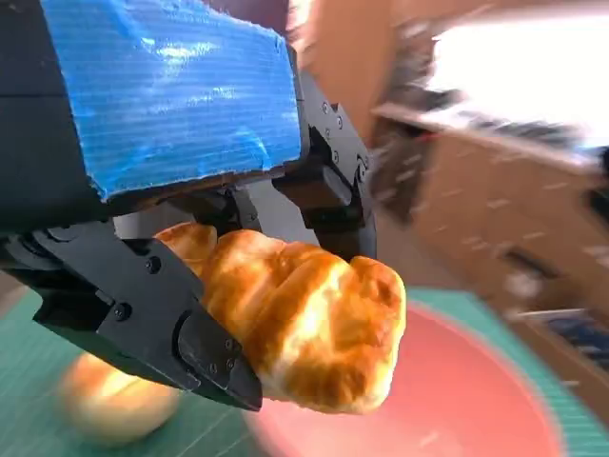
Input: how much farther is pixel (487, 248) compared to the roll near (115, 405)
A rough figure will do. Write numbers in words.
Output: Six feet.
Input: How far away from the viewer does pixel (348, 88) sit? A rough figure will do. Write numbers in words.
Output: Ten feet.
Input: Am I right that pixel (422, 58) is closer to the camera than pixel (398, 252), or not? Write 1 for yes and 0 for no.
Output: 0
